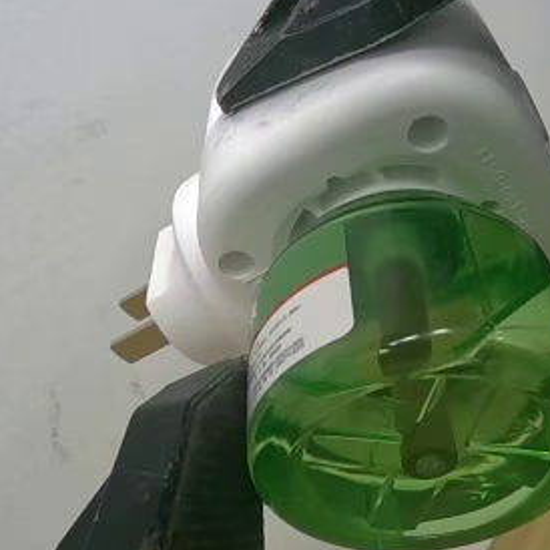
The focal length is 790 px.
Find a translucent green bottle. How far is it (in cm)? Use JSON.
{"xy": [424, 406], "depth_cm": 8.8}
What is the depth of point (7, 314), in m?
0.195
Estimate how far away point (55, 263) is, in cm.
20.8
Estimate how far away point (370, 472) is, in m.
0.092
